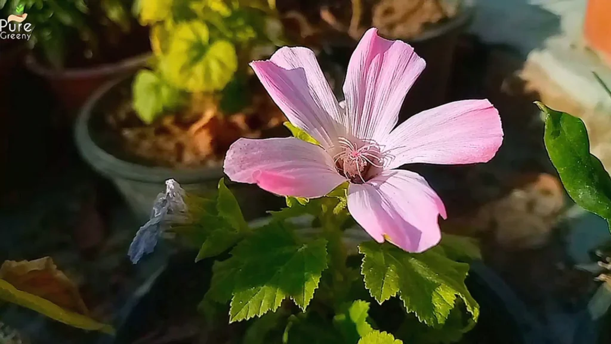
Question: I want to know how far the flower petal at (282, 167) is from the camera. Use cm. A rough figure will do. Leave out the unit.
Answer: 27

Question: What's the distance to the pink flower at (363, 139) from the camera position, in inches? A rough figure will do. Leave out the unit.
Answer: 12

